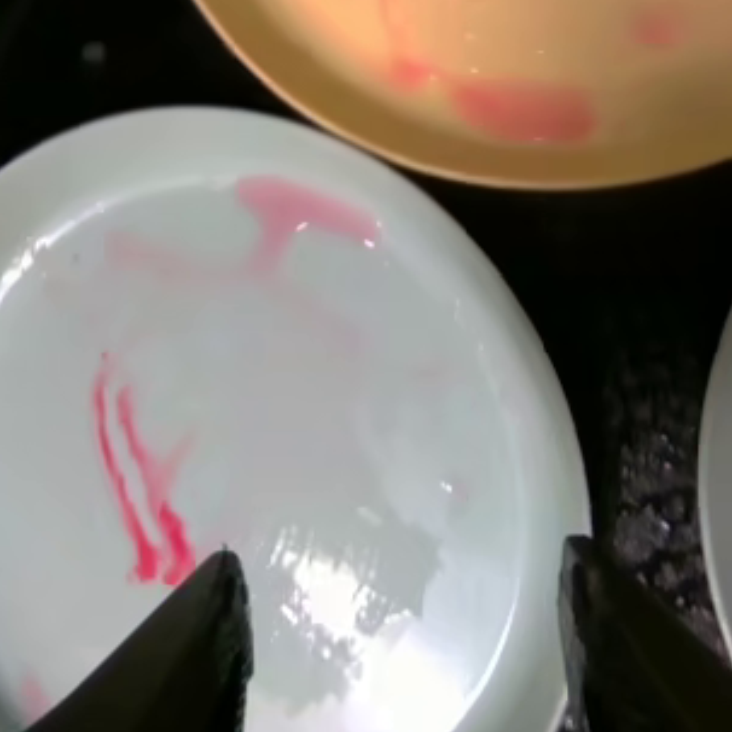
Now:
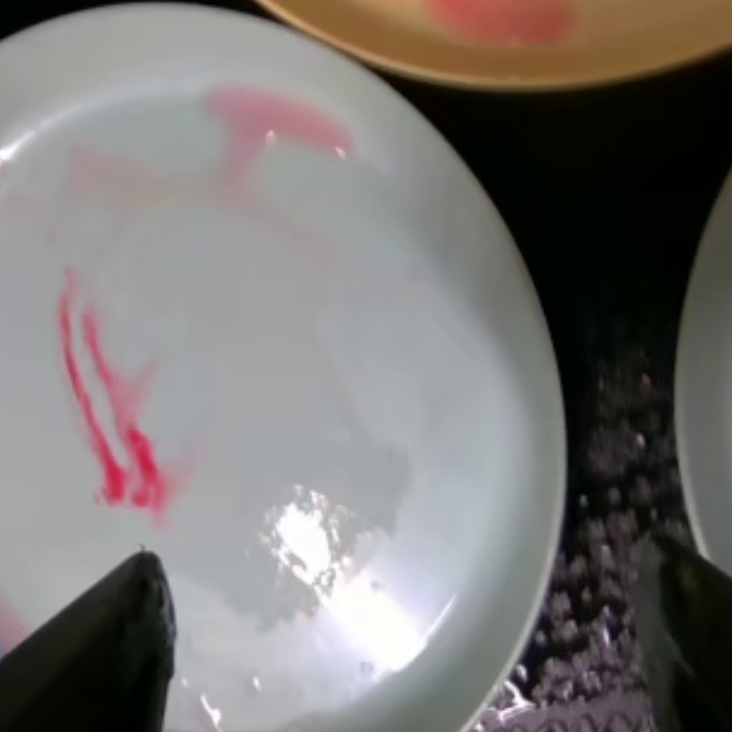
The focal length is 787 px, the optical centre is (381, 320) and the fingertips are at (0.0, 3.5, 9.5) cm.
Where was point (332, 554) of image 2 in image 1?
[360, 637]
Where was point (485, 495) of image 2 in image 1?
[512, 580]
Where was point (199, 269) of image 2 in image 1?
[231, 353]
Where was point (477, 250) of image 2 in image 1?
[502, 341]
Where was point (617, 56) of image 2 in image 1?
[640, 159]
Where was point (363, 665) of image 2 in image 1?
out of view
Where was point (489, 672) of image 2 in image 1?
out of view
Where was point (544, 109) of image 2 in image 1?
[569, 212]
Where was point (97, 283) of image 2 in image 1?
[132, 366]
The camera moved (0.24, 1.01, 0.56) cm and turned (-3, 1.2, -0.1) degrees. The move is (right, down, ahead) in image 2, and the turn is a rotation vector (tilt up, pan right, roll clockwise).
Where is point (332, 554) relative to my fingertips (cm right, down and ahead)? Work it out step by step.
Same point in image 1: (360, 637)
Lens distortion: small
Corrected for the turn = (360, 637) rotated by (3, -1.2, 0.1) degrees = (344, 590)
Shift in y = 590 − 554 = 36 px
Pixels from centre = 590 − 320 = 270 px
Depth = (focal length × move down − pixels from centre × move ahead) ÷ shift = (787 × 1.01 − 270 × 0.56) ÷ 36 = (794.87 − 151.2) ÷ 36 = 643.67 ÷ 36 = 17.9 cm
Right of the camera = (x − centre x) × depth ÷ focal length = (332 − 381) × 17.9 ÷ 787 = -1.1 cm
Down from the camera = (y − centre y) × depth ÷ focal length = (554 − 320) × 17.9 ÷ 787 = 5.3 cm
Offset = (right, down, depth) − fingertips = (-1.1, 5.3, 17.9) − (0.0, 3.5, 9.5) = (-1.1, 1.8, 8.4) cm
Would the fingertips close on that exact spot? no
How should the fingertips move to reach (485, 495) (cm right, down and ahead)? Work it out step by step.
Same point in image 1: (512, 580)
Lens distortion: small
Corrected for the turn = (512, 580) rotated by (3, -1.2, 0.1) degrees = (493, 534)
Shift in y = 534 − 495 = 39 px
Pixels from centre = 534 − 320 = 214 px
Depth = (focal length × move down − pixels from centre × move ahead) ÷ shift = (787 × 1.01 − 214 × 0.56) ÷ 39 = (794.87 − 119.84) ÷ 39 = 675.03 ÷ 39 = 17.3 cm
Right of the camera = (x − centre x) × depth ÷ focal length = (485 − 381) × 17.3 ÷ 787 = 2.3 cm
Down from the camera = (y − centre y) × depth ÷ focal length = (495 − 320) × 17.3 ÷ 787 = 3.8 cm
Offset = (right, down, depth) − fingertips = (2.3, 3.8, 17.3) − (0.0, 3.5, 9.5) = (2.3, 0.3, 7.8) cm
Would the fingertips close on that exact spot? no
